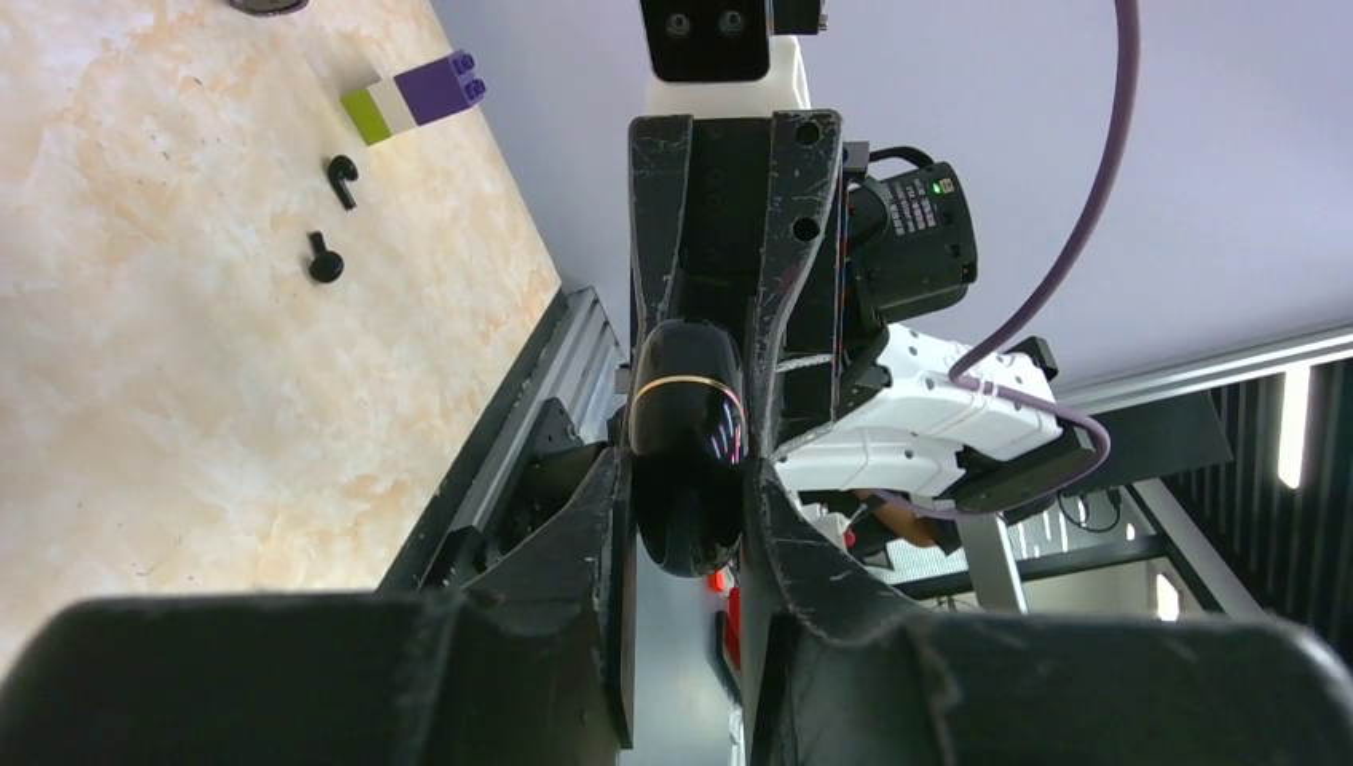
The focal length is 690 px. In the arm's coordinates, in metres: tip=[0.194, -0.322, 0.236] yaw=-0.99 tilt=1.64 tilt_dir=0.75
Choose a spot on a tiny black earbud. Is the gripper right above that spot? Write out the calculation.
Tiny black earbud: at (340, 166)
Spot straight below the gripper: left of the picture
Error right in the picture ≈ -0.035 m, after correcting for the viewing angle (in raw pixels, the point is right of the landing spot)
Error up in the picture ≈ 0.292 m
Picture right, in the arm's axes = (cos(yaw), sin(yaw)) = (cos(-0.99), sin(-0.99)) = (0.549, -0.836)
Picture up, in the arm's axes = (-sin(yaw), cos(yaw)) = (0.836, 0.549)
Move = error right × picture right + error up × picture up = -0.035 × (0.549, -0.836) + 0.292 × (0.836, 0.549) = (0.225, 0.190) m
New position = tip + move = (0.194, -0.322) + (0.225, 0.190) = (0.419, -0.132) m
Distance to move = √(0.225² + 0.190²) = 0.294 m
Lined up (within 0.02 m)? 0.294 ≥ 0.02, so no
